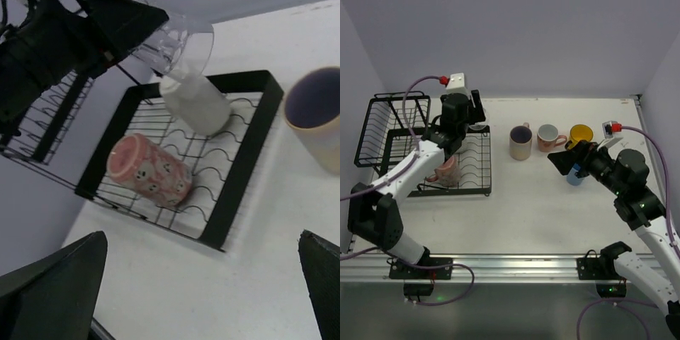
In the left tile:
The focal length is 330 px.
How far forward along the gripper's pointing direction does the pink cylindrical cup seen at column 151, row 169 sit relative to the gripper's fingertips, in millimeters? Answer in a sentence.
Looking down the gripper's axis, the fingertips are behind the pink cylindrical cup seen at column 151, row 169 by 265 mm.
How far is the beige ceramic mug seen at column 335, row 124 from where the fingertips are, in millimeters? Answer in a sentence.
From the fingertips, the distance to the beige ceramic mug seen at column 335, row 124 comes to 260 mm.
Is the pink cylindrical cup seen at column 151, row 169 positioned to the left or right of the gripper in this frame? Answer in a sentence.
The pink cylindrical cup seen at column 151, row 169 is positioned to the gripper's left.
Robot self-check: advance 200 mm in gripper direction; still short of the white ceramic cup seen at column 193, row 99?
yes
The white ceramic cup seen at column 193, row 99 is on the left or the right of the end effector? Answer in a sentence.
In the photo, the white ceramic cup seen at column 193, row 99 is found to the left of the gripper.
